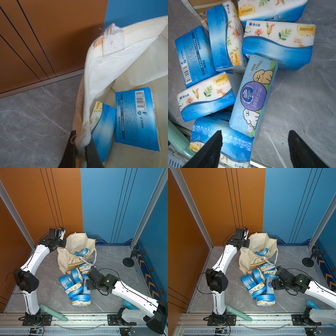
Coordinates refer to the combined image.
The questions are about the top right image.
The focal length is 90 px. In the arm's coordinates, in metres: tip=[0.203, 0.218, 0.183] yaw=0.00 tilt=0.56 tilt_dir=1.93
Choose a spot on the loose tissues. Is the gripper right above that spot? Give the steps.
Loose tissues: pixel (252, 95)
Going straight down, the gripper lands at: (269, 106)
Error right in the picture ≈ -0.022 m
Error up in the picture ≈ 0.032 m
Picture right, in the arm's axes = (cos(yaw), sin(yaw)) = (cos(0.00), sin(0.00)) = (1.000, 0.000)
Picture up, in the arm's axes = (-sin(yaw), cos(yaw)) = (0.000, 1.000)
Move = error right * picture right + error up * picture up = -0.022 * (1.000, 0.000) + 0.032 * (0.000, 1.000) = (-0.022, 0.032) m
Goal = tip + move = (0.203, 0.218) + (-0.022, 0.032) = (0.181, 0.250) m
Length of the move = sqrt((-0.022)^2 + 0.032^2) = 0.039 m
Lined up (within 0.02 m)? 0.039 >= 0.02, so no
